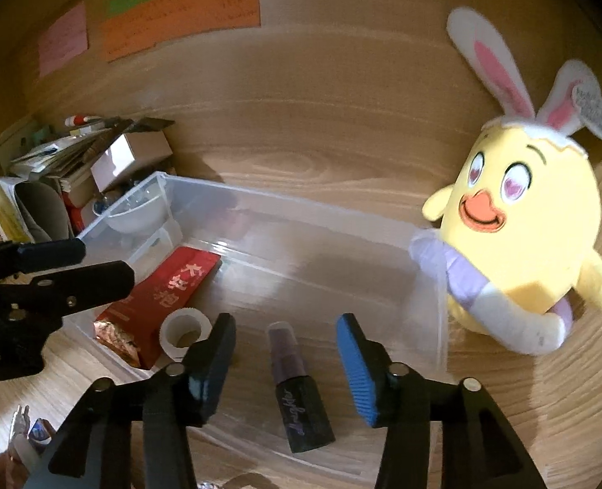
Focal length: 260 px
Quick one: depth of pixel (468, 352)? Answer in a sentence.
The camera sees pixel (468, 352) at a depth of 17.2 cm.

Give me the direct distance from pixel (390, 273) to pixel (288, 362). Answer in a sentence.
The distance separating pixel (390, 273) and pixel (288, 362) is roughly 10.9 cm.

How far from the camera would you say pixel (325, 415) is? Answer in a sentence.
Seen from the camera, pixel (325, 415) lies at a depth of 12.2 cm.

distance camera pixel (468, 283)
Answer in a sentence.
Pixel (468, 283) has a depth from the camera of 13.3 cm.

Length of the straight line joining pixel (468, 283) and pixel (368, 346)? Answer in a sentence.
The straight-line distance between pixel (468, 283) and pixel (368, 346) is 9.0 cm.

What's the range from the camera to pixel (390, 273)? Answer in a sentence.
The picture puts pixel (390, 273) at a depth of 20.1 cm.

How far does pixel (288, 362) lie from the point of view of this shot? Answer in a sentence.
The range from the camera to pixel (288, 362) is 14.6 cm.

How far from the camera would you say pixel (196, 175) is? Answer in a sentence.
The depth of pixel (196, 175) is 29.1 cm.

